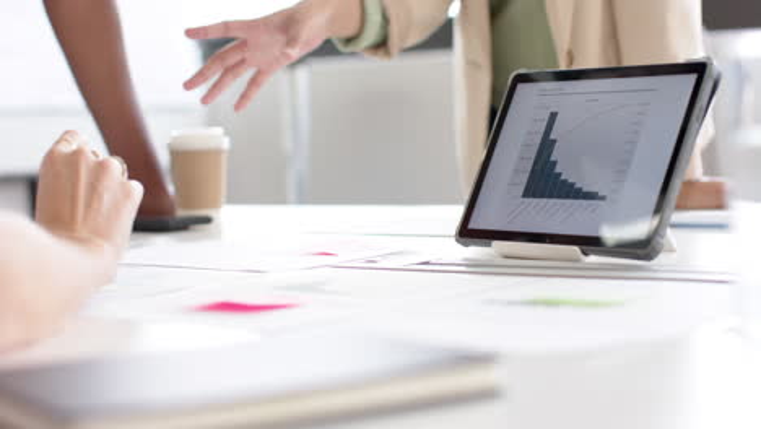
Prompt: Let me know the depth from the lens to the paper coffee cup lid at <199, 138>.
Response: 229.3 cm

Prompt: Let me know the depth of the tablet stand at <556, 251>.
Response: 156.9 cm

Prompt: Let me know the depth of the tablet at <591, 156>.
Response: 156.9 cm

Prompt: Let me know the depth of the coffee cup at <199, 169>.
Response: 230.3 cm

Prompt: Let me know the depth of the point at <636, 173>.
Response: 152.5 cm

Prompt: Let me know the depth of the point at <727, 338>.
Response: 122.0 cm

